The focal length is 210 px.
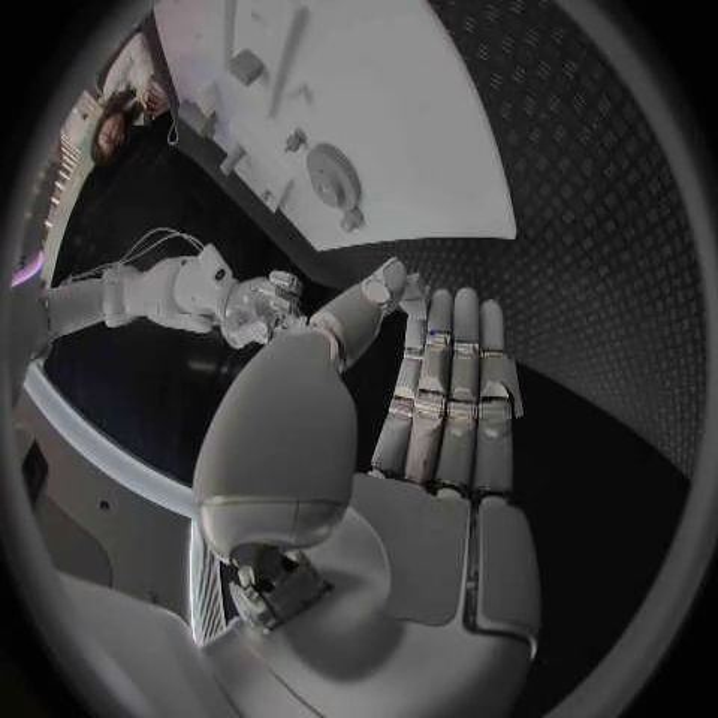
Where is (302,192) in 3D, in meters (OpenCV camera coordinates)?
(-0.080, -0.182, 0.232)

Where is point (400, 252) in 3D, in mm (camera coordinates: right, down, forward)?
(43, -99, 216)

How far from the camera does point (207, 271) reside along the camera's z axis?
0.765 feet

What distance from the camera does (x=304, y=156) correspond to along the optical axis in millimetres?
164

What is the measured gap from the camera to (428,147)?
92 mm

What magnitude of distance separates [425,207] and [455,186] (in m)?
0.033

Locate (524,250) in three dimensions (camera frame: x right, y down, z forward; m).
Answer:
(0.109, -0.059, 0.103)

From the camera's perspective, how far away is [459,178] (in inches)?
3.79

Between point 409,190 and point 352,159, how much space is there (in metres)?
0.053

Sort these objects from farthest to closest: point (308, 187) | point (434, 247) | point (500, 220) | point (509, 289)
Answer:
point (308, 187), point (434, 247), point (509, 289), point (500, 220)

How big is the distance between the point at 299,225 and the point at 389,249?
0.219 metres

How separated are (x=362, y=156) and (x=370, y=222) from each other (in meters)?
0.071

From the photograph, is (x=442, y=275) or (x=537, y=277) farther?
(x=442, y=275)

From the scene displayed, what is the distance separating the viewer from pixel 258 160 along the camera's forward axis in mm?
202

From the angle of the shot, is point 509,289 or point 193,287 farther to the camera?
point 193,287

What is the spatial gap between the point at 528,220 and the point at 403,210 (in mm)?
100

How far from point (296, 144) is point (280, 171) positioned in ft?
0.293

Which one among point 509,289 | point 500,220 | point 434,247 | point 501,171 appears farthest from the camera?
point 434,247

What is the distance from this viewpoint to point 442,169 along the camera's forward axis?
100mm

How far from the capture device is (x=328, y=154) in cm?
13.6

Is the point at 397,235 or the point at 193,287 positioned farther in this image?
the point at 193,287

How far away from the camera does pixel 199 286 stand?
0.766ft

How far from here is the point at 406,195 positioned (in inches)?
5.39
